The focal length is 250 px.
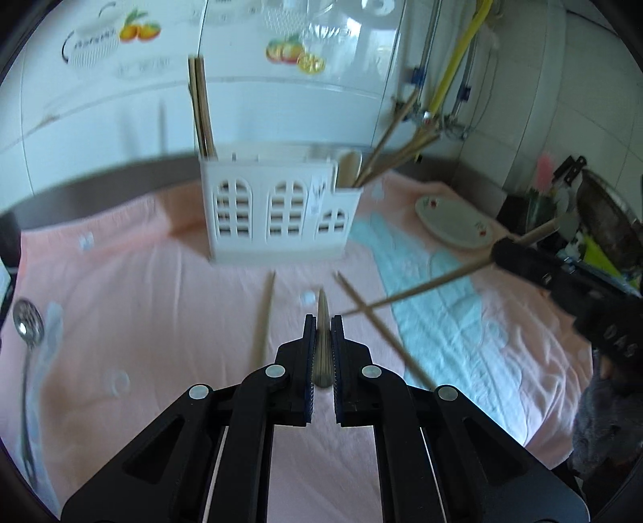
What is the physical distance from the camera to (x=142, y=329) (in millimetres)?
208

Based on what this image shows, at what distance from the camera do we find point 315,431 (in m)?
0.176

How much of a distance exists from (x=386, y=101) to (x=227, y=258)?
0.403 m

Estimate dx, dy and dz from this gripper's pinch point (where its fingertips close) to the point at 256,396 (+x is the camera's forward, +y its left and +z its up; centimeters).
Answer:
(-6.5, 2.0, -0.7)

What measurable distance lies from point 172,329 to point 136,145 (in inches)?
10.73

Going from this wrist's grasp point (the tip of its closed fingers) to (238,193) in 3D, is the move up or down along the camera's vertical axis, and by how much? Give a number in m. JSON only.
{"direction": "up", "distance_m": 0.106}

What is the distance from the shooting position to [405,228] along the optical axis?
461 millimetres

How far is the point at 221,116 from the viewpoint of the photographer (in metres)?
0.300

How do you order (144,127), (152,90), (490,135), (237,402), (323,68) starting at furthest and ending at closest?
1. (490,135)
2. (323,68)
3. (144,127)
4. (152,90)
5. (237,402)

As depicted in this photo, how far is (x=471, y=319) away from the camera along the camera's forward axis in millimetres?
304

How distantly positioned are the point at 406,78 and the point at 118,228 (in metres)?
0.575

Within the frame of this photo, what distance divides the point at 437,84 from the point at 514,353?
541 mm

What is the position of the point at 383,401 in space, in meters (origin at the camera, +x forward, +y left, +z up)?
(0.064, -0.018, -0.042)

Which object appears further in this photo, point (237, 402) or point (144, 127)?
point (144, 127)

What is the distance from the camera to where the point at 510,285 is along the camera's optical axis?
1.215 feet

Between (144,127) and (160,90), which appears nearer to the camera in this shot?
(160,90)

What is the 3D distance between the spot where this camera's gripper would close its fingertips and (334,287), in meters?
0.183

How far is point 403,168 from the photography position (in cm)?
49.7

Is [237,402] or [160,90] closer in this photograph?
[237,402]

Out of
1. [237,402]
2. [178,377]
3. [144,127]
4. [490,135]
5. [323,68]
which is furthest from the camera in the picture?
[490,135]

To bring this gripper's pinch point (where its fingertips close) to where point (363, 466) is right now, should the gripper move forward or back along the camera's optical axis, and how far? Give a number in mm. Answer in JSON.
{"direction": "forward", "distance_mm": 25}

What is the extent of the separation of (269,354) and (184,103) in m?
0.348

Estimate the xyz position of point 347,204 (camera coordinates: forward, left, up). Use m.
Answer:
(0.303, -0.029, 0.069)

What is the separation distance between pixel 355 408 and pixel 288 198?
236 mm

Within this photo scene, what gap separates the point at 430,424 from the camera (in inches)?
2.41

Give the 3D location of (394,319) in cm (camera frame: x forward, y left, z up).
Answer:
(28.9, -8.6, -7.3)

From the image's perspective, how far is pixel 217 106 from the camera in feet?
0.942
